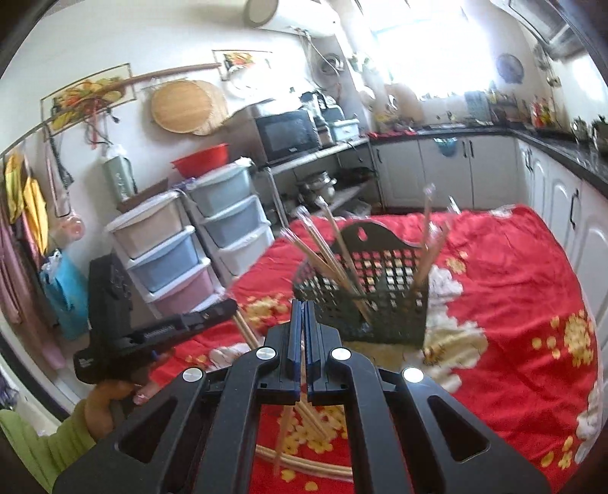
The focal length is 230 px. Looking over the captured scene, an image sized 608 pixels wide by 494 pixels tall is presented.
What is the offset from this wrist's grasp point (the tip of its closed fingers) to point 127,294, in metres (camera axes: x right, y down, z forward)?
(-0.186, 0.010, 0.063)

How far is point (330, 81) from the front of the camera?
71.08 inches

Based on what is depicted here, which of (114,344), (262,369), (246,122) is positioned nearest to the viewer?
(262,369)

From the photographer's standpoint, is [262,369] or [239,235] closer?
[262,369]

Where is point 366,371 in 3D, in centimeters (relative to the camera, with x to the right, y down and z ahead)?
(2.2, 4.0, 6.8)

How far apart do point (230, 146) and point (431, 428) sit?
143.2cm

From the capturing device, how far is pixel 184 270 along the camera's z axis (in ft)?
2.960

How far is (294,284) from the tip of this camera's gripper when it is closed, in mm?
184

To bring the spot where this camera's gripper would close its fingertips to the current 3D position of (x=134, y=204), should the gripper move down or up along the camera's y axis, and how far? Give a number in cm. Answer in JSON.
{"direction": "up", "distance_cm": 21.7}

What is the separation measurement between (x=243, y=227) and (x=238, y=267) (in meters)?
0.193

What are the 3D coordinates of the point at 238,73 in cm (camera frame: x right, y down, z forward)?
(-43.8, -121.8, 122.1)

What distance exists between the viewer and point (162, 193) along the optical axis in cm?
80.0

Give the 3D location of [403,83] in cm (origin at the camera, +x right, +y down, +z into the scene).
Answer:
(100.3, -165.0, 170.3)

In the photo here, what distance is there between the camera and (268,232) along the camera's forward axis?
3.920 feet

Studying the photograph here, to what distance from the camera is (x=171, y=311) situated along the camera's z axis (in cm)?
86.7

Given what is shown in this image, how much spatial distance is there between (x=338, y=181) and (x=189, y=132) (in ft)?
3.974

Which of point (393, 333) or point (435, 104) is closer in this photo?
point (393, 333)

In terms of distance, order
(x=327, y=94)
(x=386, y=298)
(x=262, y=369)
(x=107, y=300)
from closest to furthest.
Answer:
(x=262, y=369)
(x=107, y=300)
(x=386, y=298)
(x=327, y=94)

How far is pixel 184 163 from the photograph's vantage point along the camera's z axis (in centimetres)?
91.3

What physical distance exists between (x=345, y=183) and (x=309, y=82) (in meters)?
1.032

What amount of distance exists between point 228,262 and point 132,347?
95.0 cm

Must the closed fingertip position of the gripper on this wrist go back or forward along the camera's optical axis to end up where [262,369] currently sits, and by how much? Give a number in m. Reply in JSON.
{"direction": "back", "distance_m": 0.057}

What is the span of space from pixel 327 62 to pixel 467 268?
2167 millimetres

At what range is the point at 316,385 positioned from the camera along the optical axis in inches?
2.65

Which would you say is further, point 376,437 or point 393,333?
point 393,333

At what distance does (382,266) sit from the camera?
302 mm

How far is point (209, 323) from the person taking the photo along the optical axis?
20.5 cm
